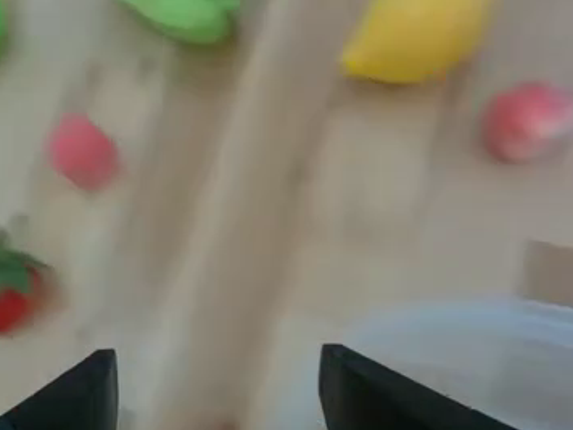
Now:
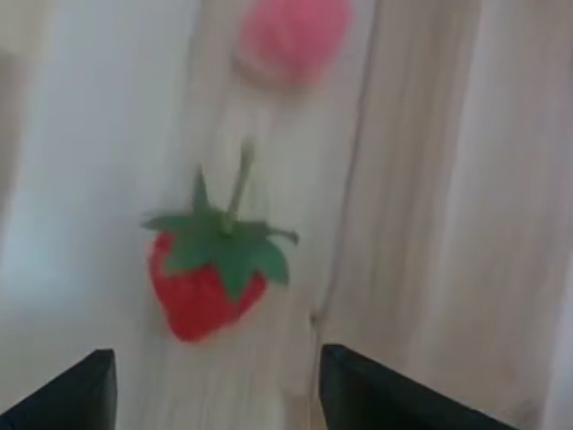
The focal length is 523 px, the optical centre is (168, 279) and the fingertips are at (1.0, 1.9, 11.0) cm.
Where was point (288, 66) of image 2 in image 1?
[69, 173]
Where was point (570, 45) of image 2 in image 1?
[293, 167]
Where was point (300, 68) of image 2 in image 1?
[75, 174]
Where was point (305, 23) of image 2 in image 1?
[66, 146]
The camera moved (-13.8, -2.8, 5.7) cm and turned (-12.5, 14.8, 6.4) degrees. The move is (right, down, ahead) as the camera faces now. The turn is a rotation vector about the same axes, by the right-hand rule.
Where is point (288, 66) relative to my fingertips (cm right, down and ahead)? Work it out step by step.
Same point in image 1: (69, 173)
Lens distortion: small
Without the rotation = (69, 173) rotated by (12.5, -14.8, -6.4) degrees = (-117, 52)
Disparity in x = -117 - 288 = -405 px
Pixels from centre = -117 - 168 = -285 px
Depth = (focal length * move right - pixels from centre * move ahead) / disparity = (523 * (-13.8) - (-285) * 5.7) / (-405) = (-7217.4 - (-1624.5)) / (-405) = -5592.9 / (-405) = 13.8 cm
Right of the camera = (x - centre x) * depth / focal length = (288 - 168) * 13.8 / 523 = 3.2 cm
Down from the camera = (y - centre y) * depth / focal length = (66 - 279) * 13.8 / 523 = -5.6 cm
From the fingertips = (right, down, depth) - fingertips = (3.2, -5.6, 13.8) - (1.0, 1.9, 11.0) = (2.2, -7.5, 2.8) cm
Is that point where the fingertips would close? no
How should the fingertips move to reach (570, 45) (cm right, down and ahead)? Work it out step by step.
Same point in image 1: (293, 167)
Lens distortion: small
Without the rotation = (293, 167) rotated by (12.5, -14.8, -6.4) degrees = (139, 37)
Disparity in x = 139 - 570 = -431 px
Pixels from centre = 139 - 168 = -29 px
Depth = (focal length * move right - pixels from centre * move ahead) / disparity = (523 * (-13.8) - (-29) * 5.7) / (-431) = (-7217.4 - (-165.3)) / (-431) = -7052.1 / (-431) = 16.4 cm
Right of the camera: about 12.8 cm
Down from the camera: about -7.4 cm
From the fingertips = (right, down, depth) - fingertips = (12.8, -7.4, 16.4) - (1.0, 1.9, 11.0) = (11.8, -9.3, 5.4) cm
Is that point where the fingertips would close? no
